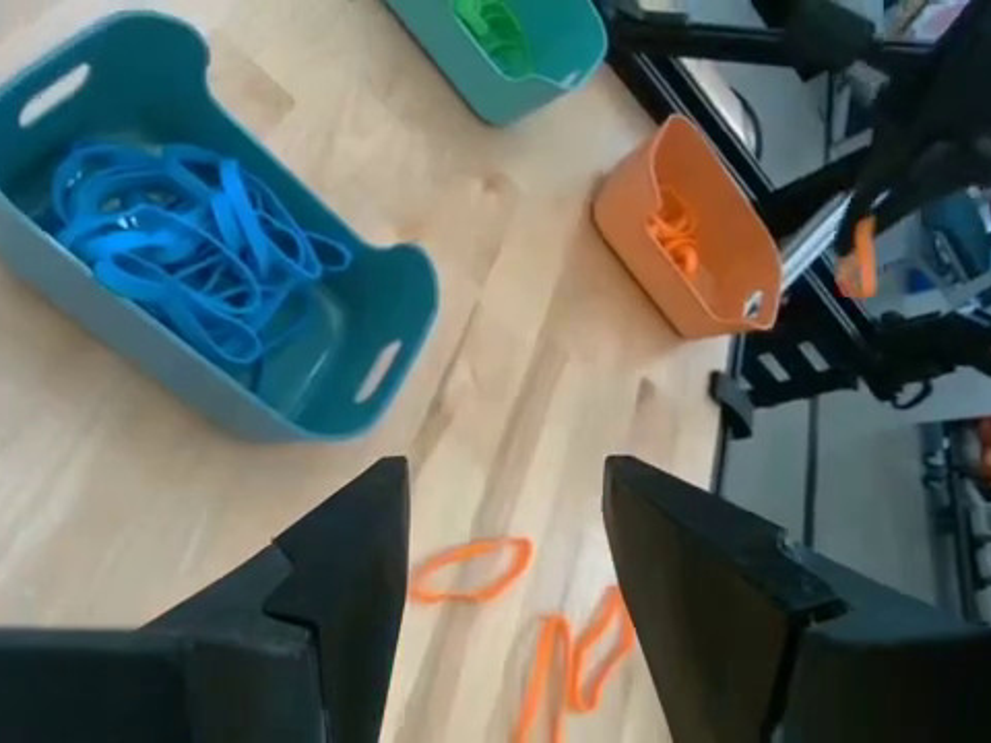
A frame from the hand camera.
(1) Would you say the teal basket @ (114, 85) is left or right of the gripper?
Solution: left
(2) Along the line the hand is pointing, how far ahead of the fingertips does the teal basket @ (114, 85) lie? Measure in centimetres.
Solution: approx. 16.4 centimetres
